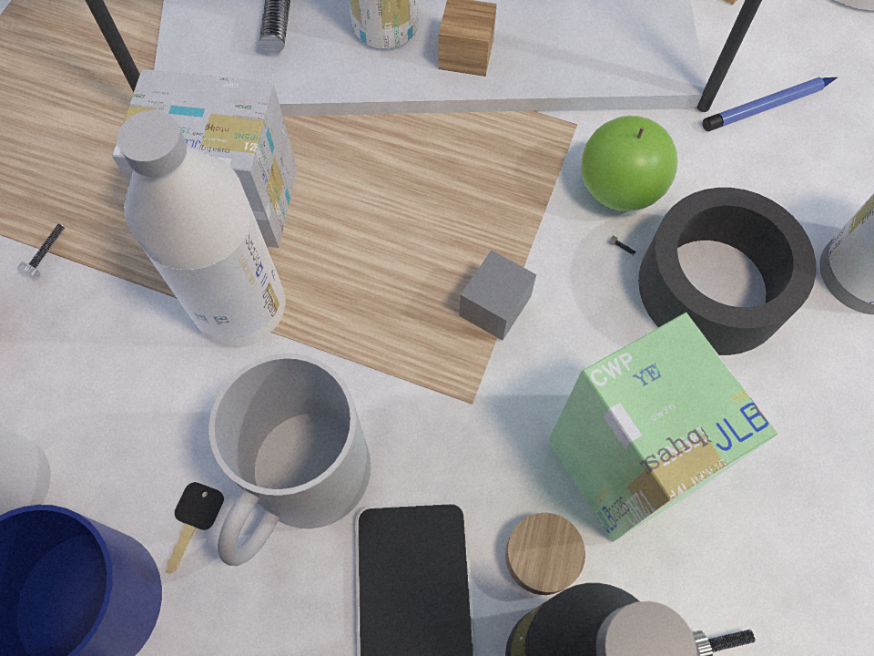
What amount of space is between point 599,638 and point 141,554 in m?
0.310

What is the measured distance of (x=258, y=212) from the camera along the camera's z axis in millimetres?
538

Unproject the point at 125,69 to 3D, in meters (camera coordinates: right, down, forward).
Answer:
(-0.222, -0.184, 0.569)

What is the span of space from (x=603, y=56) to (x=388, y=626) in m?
0.452

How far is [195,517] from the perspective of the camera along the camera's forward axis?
50.5 cm

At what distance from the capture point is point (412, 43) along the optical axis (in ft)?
2.096

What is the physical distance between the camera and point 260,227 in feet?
1.826

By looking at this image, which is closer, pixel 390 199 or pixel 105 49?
pixel 390 199

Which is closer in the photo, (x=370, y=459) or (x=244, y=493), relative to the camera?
(x=244, y=493)

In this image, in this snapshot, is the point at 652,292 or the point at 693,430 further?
the point at 652,292

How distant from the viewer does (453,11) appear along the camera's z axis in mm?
603

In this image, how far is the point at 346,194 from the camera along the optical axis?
1.970 feet

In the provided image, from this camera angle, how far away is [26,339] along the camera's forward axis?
1.825ft

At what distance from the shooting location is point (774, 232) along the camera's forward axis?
54.2 centimetres

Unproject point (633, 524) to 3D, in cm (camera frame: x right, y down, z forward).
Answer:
(10.9, 10.9, 44.6)

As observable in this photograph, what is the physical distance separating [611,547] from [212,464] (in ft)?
0.856

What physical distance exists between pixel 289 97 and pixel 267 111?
0.112 meters
